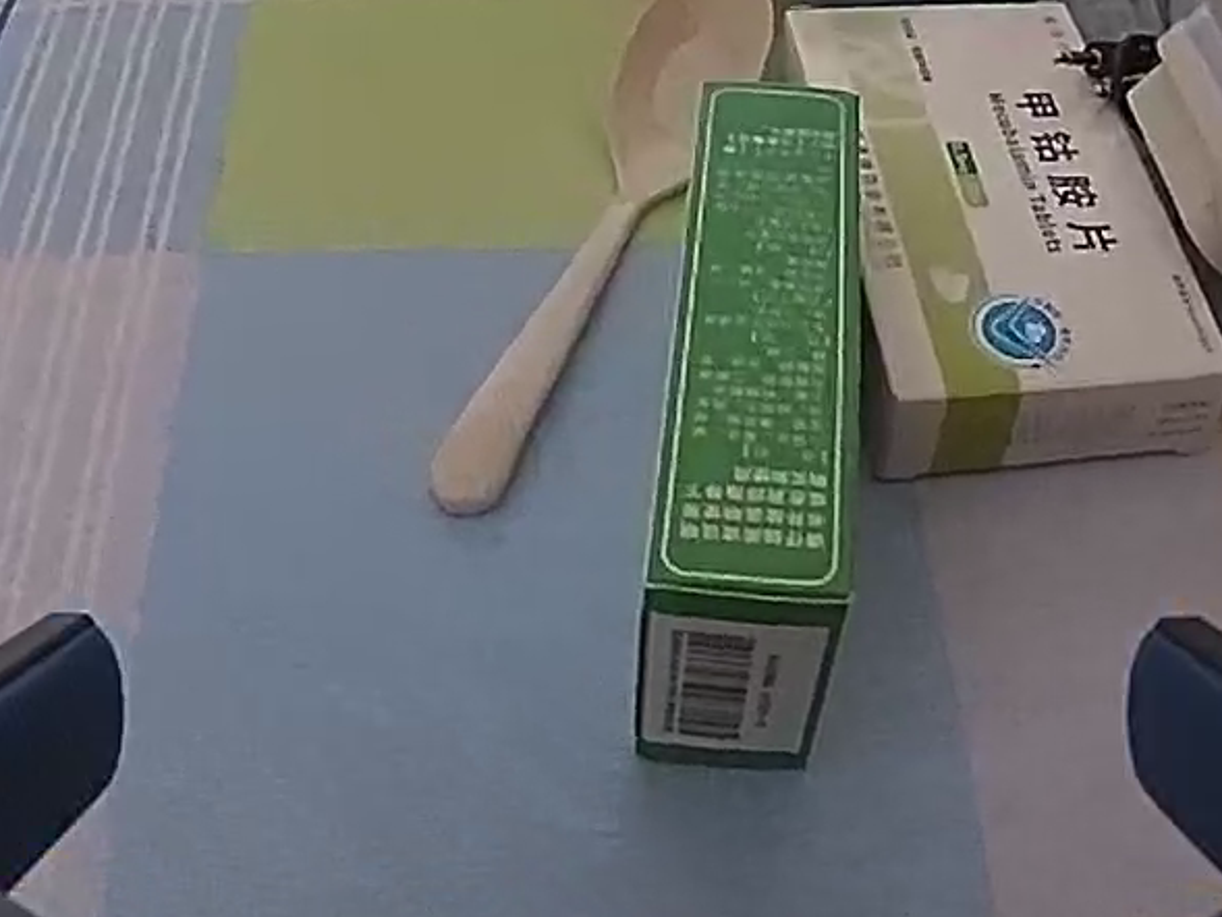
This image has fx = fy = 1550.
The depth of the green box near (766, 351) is 24.6 cm.
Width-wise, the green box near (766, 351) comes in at 3.0 cm.
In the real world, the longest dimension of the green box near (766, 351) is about 12.4 cm.
